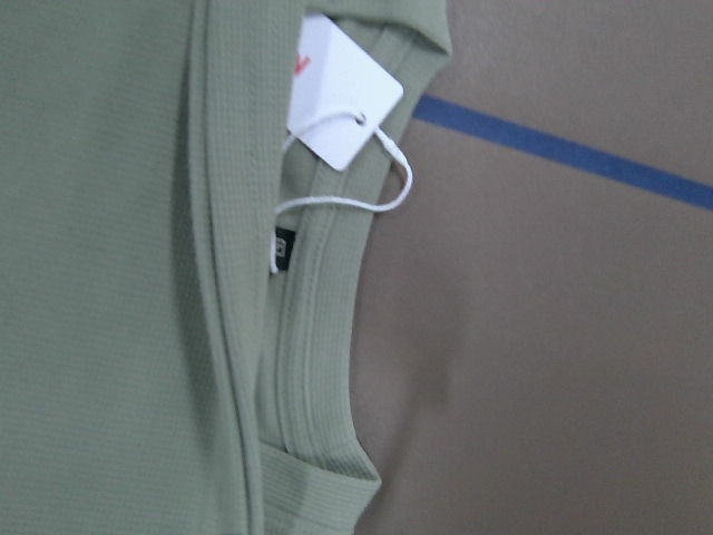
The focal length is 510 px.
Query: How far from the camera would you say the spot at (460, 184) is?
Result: 200 mm
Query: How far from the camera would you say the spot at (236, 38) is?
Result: 168 mm
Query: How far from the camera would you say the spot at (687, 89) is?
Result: 220 mm
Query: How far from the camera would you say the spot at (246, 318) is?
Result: 166 mm
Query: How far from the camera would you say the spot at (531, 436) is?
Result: 210 mm
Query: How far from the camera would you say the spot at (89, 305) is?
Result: 169 mm
